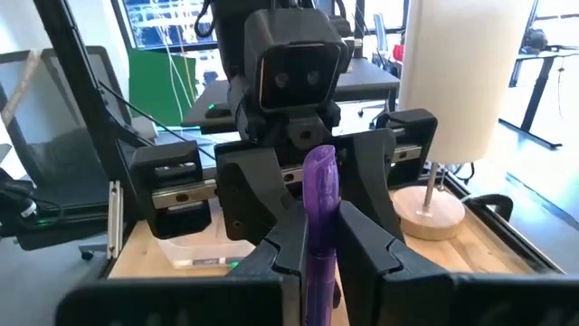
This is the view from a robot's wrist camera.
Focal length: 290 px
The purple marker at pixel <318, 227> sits 9.3cm from the camera.
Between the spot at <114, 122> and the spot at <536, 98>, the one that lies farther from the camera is the spot at <536, 98>.
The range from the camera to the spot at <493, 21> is 37.6cm.
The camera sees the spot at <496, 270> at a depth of 48.1cm.
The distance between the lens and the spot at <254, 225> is 15.4cm.
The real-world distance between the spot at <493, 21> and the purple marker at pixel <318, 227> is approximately 42.9cm.
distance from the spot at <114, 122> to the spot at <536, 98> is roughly 340.3cm
